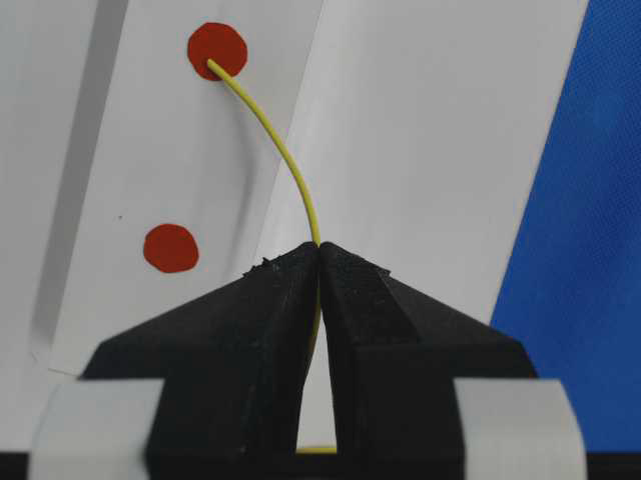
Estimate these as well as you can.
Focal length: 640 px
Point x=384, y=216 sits 22 centimetres from the camera.
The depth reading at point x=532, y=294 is 23 centimetres.
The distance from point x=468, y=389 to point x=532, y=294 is 18 centimetres.
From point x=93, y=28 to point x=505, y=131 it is 14 centimetres.
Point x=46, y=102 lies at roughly 20 centimetres from the camera.
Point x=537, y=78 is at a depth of 22 centimetres.
